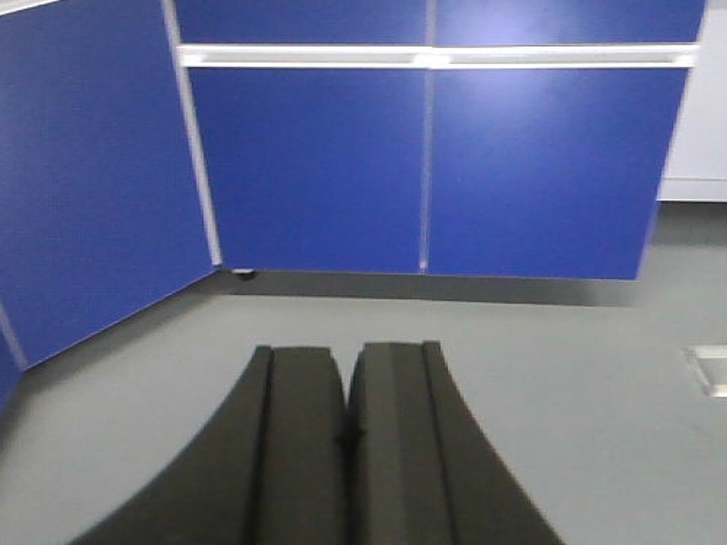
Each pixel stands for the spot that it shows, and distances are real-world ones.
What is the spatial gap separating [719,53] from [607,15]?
503mm

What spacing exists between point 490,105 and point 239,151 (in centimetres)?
41.2

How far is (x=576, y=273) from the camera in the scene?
51.40 inches

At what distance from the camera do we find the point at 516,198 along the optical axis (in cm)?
120.3

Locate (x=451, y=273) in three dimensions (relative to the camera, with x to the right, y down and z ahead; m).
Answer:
(0.160, 0.002, 1.319)

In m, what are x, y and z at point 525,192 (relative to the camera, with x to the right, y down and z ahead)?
(0.269, -0.133, 1.195)

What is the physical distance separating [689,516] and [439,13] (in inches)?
30.82

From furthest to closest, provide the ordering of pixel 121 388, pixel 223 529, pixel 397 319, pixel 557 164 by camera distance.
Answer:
pixel 397 319, pixel 121 388, pixel 557 164, pixel 223 529

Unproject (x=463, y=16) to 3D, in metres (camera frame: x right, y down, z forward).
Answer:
(0.142, -0.365, 1.005)

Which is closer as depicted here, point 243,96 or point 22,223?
point 22,223

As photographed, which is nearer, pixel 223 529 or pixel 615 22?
pixel 223 529

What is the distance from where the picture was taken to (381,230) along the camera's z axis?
126.1 cm

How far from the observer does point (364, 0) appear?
995 mm

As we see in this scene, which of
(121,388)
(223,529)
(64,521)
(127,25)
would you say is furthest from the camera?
(121,388)

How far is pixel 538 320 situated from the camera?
1.333m

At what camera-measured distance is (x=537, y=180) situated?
117.9cm

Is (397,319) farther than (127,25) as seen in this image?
Yes

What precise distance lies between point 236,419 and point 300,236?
1.189 metres

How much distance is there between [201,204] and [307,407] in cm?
117.5

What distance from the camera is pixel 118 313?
4.056ft

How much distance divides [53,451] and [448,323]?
691mm

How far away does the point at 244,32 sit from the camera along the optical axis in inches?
40.75

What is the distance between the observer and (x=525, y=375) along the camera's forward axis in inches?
48.68
